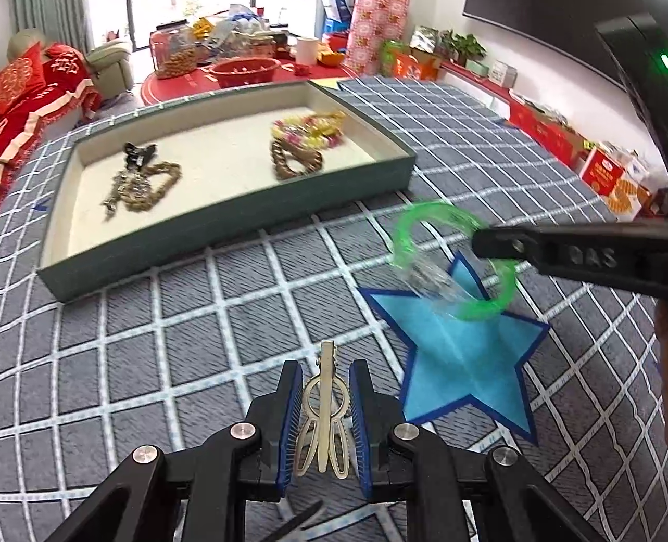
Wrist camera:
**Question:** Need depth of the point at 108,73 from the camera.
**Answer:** 150.3 centimeters or so.

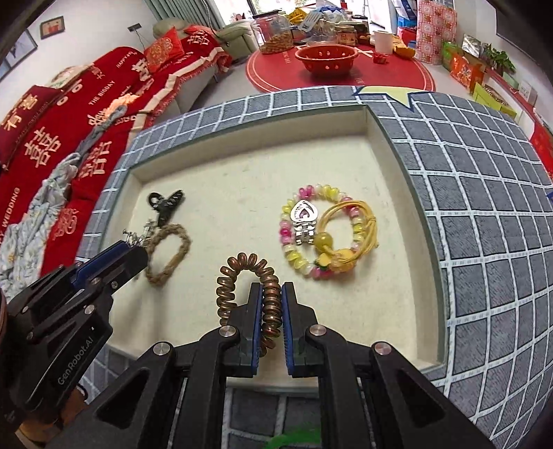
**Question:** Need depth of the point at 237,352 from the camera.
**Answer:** 6.5 centimeters or so.

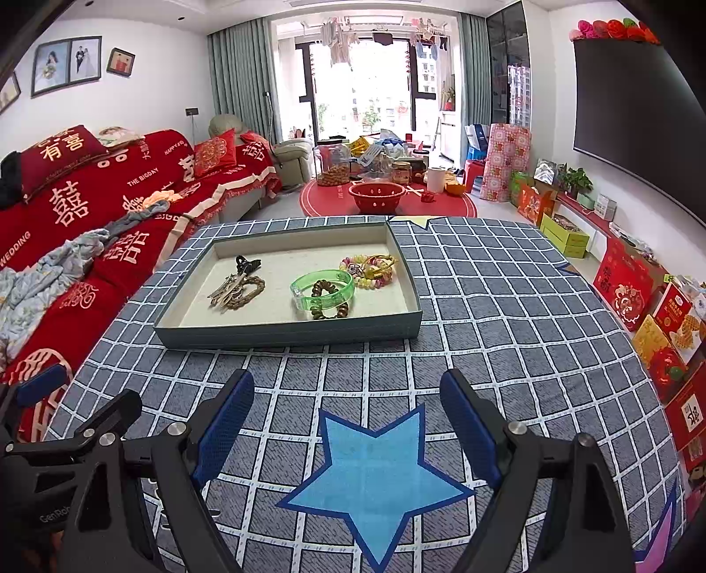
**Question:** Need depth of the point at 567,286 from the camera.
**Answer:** 30.5 centimeters or so.

